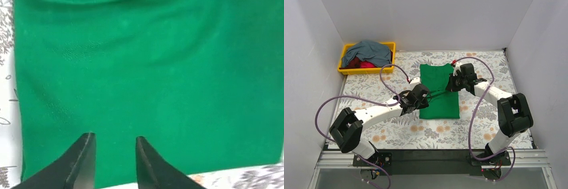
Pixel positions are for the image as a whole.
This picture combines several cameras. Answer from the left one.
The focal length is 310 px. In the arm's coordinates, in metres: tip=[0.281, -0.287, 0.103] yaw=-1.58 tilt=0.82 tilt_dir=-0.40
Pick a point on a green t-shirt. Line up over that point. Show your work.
Green t-shirt: at (154, 46)
Spot straight below the gripper: (73, 117)
Error right in the picture ~ 0.062 m
Error up in the picture ~ 0.050 m
Picture right, in the arm's axes = (cos(yaw), sin(yaw)) = (cos(-1.58), sin(-1.58)) = (-0.009, -1.000)
Picture up, in the arm's axes = (-sin(yaw), cos(yaw)) = (1.000, -0.009)
Move = error right * picture right + error up * picture up = 0.062 * (-0.009, -1.000) + 0.050 * (1.000, -0.009) = (0.049, -0.062) m
Target = tip + move = (0.281, -0.287) + (0.049, -0.062) = (0.330, -0.349) m
Distance to move = sqrt(0.049**2 + (-0.062)**2) = 0.079 m
Lined up before the move (within 0.02 m)? 0.079 >= 0.02, so no
